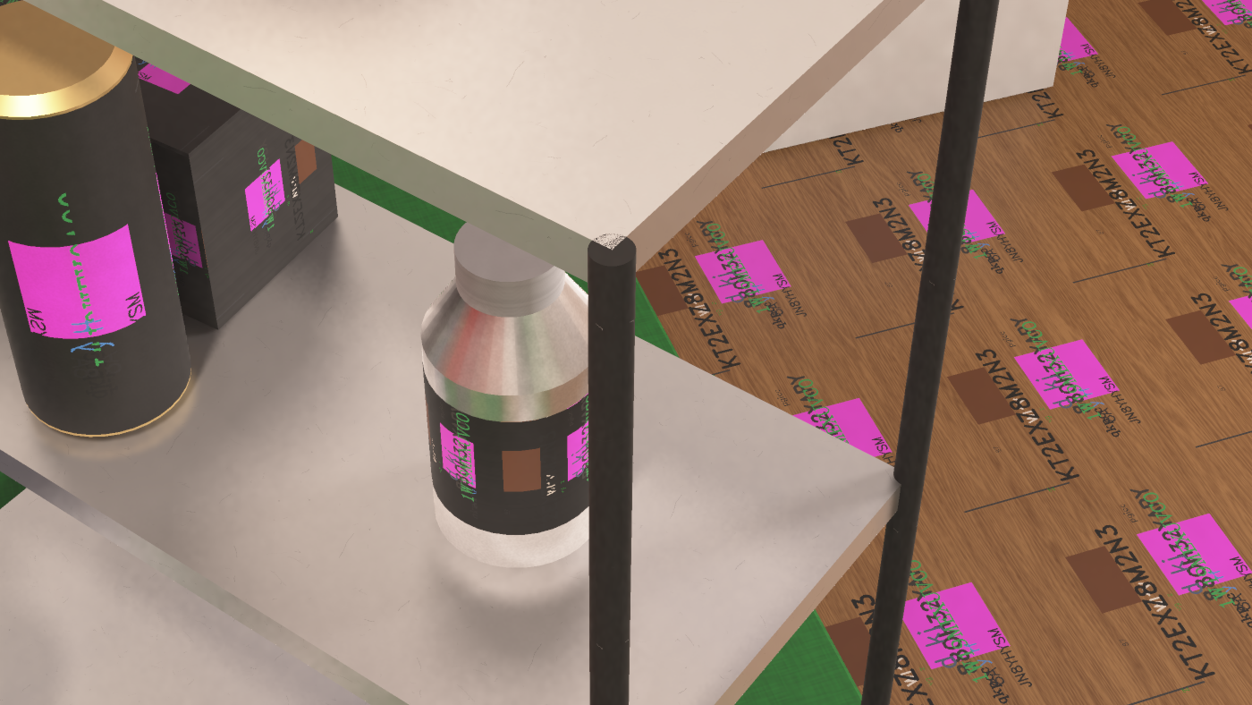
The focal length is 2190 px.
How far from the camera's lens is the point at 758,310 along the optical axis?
6.599 ft

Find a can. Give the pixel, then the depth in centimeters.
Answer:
(83, 233), 62.3 centimeters

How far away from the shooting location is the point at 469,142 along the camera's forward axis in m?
0.46

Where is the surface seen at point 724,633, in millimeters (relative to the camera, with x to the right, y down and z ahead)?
(29, 81, 632)

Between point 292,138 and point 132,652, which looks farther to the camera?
point 132,652

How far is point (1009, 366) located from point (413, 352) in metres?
1.32

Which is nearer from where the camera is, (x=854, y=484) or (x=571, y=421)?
(x=571, y=421)

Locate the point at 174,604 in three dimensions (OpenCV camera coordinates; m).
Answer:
(-0.186, 0.104, 0.902)

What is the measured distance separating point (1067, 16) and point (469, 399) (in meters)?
1.85

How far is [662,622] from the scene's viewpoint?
63.4 cm

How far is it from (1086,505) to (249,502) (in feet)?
4.21

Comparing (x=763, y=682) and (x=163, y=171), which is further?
(x=763, y=682)

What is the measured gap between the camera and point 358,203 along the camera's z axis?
765 millimetres

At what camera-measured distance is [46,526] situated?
0.93m

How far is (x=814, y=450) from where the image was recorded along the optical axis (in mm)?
683

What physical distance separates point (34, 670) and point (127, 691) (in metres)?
0.04

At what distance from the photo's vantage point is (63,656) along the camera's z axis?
34.74 inches

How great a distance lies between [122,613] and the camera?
89.8cm
